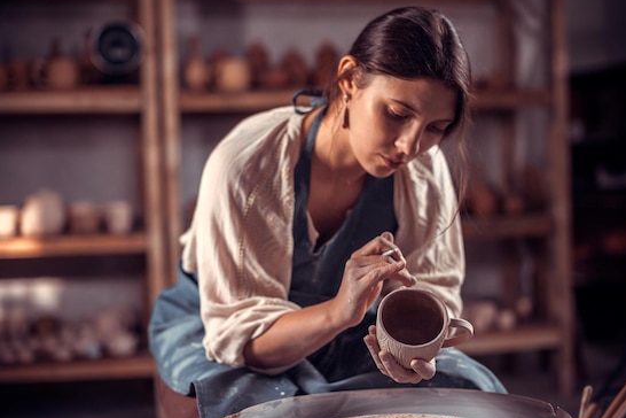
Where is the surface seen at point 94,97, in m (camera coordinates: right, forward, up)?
(-0.84, 3.10, 0.43)

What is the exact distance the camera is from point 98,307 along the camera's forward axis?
3530 mm

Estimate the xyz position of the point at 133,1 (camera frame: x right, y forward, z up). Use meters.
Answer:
(-0.75, 3.40, 0.87)

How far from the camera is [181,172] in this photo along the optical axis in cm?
350

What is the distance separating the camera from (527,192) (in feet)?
11.7

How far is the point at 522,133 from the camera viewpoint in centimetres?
376

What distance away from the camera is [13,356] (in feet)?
10.3

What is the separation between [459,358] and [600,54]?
4.08 metres

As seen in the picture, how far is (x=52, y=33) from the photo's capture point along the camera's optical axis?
3402 millimetres

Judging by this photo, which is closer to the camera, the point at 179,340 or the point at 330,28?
the point at 179,340

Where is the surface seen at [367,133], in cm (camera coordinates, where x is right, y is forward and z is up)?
(9, 136, 13)

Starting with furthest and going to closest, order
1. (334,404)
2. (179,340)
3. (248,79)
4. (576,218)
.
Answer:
(576,218) → (248,79) → (179,340) → (334,404)

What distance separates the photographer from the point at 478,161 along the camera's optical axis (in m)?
3.64

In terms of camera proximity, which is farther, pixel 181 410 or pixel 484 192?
pixel 484 192

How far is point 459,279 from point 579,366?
2.16m

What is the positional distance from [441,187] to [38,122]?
2.32 meters

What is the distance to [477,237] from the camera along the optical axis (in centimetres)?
336

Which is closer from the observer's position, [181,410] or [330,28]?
[181,410]

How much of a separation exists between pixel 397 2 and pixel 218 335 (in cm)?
253

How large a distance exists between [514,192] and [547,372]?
0.86 meters

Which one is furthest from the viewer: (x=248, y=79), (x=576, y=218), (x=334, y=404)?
(x=576, y=218)

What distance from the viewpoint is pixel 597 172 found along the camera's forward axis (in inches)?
186

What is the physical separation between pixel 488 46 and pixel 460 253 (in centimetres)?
227
